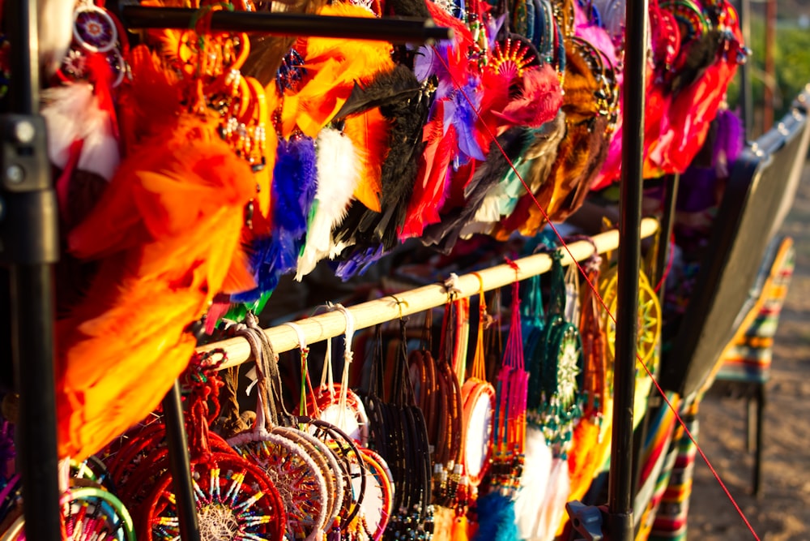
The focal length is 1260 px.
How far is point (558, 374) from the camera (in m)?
1.932
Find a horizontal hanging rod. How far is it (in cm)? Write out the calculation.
Position in the image: (417, 299)
Edge pixels: (200, 351), (657, 228)
Size in the image = √((657 − 200)² + (351 − 228)²) = 473 px
Real size ≈ 60.0 cm
Depth = focal length × real size ÷ size in the image = 1260 × 60.0 ÷ 473 = 159.8 cm
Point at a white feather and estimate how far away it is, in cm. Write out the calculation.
Position in the image: (330, 195)
Edge pixels: (299, 279), (343, 135)
Size in the image = √((343 − 299)² + (279 − 135)²) = 151 px
Real size ≈ 16.3 cm
Depth = focal length × real size ÷ size in the image = 1260 × 16.3 ÷ 151 = 136.0 cm
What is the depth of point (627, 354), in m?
1.450
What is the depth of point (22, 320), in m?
0.971
